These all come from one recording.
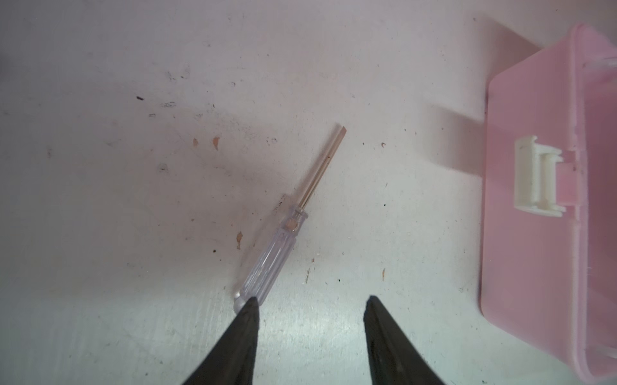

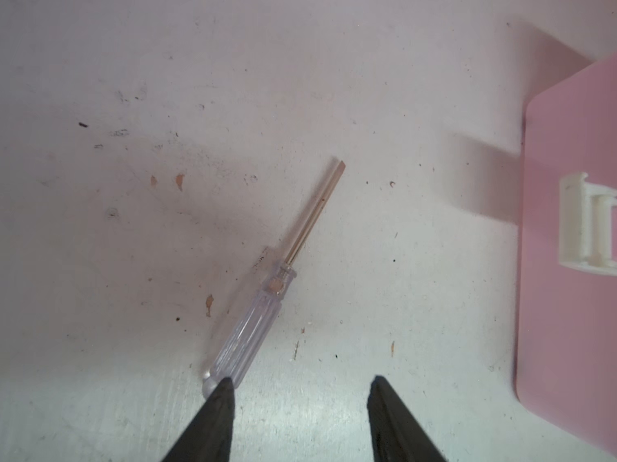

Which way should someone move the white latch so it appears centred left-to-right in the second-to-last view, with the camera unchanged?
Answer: left
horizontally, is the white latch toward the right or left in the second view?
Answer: right
